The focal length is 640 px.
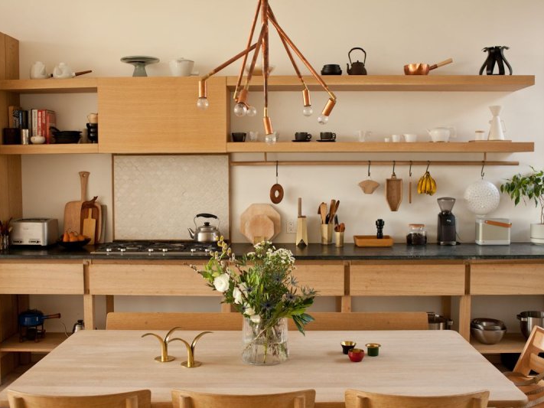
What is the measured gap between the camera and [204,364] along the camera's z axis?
2.47 meters

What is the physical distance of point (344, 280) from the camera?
4221 mm

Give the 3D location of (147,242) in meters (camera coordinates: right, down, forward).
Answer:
(-0.94, 0.29, 4.85)

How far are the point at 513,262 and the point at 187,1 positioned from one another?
2.98 meters

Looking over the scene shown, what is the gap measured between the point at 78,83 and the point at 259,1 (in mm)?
2463

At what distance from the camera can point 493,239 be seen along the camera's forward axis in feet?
15.2

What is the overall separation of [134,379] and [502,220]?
323 centimetres

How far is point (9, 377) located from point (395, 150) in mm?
3187

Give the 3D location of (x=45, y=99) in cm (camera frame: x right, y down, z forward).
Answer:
(-173, -79, 492)

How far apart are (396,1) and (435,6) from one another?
293 mm

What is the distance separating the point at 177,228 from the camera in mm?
4876

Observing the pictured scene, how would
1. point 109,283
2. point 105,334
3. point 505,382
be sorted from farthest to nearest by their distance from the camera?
point 109,283, point 105,334, point 505,382

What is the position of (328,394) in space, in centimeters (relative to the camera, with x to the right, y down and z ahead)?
(19, 64, 215)

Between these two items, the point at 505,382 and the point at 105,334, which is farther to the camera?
the point at 105,334

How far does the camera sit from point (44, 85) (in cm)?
458

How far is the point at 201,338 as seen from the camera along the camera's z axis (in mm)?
2832

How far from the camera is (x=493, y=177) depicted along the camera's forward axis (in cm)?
482

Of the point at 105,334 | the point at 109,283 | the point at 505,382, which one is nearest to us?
the point at 505,382

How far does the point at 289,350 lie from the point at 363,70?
8.29 feet

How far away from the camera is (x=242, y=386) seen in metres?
2.22

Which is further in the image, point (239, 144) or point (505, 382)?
point (239, 144)

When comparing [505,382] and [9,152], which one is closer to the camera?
[505,382]

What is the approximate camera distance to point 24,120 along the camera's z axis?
4.74 metres
